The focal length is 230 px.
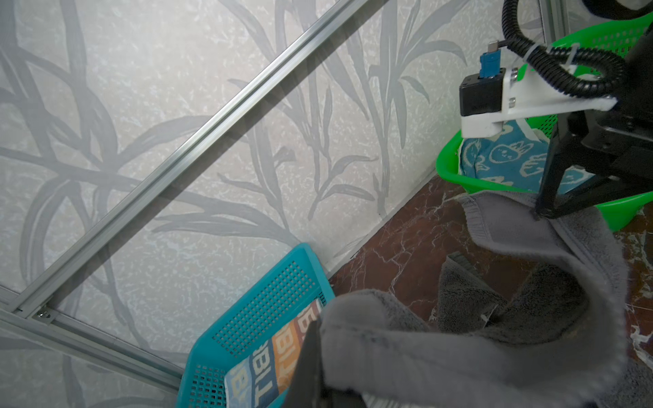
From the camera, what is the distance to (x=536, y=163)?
37.4 centimetres

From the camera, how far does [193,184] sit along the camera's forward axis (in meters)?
0.44

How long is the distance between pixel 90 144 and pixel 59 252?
0.617ft

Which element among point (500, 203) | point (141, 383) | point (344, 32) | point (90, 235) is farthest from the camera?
point (141, 383)

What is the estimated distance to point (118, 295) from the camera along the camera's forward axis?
446 millimetres

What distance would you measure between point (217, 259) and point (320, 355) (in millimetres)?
485

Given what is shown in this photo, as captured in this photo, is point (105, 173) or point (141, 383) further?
point (141, 383)

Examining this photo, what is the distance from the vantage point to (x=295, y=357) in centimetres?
43.5

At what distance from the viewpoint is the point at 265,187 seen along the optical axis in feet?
1.59

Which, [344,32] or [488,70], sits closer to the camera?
[488,70]

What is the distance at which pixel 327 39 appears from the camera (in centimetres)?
43.9

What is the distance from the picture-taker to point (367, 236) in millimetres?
581

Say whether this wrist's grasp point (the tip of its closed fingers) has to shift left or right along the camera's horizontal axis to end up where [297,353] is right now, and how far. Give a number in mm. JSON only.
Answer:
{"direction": "left", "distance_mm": 52}

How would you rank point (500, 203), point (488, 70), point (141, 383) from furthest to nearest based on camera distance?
1. point (141, 383)
2. point (500, 203)
3. point (488, 70)

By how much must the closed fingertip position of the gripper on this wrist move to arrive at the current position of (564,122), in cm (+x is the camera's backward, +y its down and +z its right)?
(-9.0, -11.1, 19.3)

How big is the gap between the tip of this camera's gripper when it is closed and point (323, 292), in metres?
0.30

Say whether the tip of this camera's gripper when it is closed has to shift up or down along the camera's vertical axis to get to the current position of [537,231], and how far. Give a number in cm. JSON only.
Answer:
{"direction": "up", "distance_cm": 2.4}

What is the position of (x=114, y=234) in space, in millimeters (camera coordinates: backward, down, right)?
(-381, 48, -352)

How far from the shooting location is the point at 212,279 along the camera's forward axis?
0.50 metres

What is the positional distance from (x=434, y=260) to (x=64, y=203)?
2.098 ft

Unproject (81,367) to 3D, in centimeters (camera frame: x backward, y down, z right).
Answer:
(-41.7, 28.1, -44.4)

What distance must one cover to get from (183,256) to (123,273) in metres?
0.10

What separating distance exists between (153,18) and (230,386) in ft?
2.10

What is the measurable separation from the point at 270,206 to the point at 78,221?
0.32 meters

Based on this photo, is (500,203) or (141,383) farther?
(141,383)

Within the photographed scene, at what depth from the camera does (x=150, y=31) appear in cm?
35.6

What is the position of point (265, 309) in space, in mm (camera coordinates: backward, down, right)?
(-534, 232, -140)
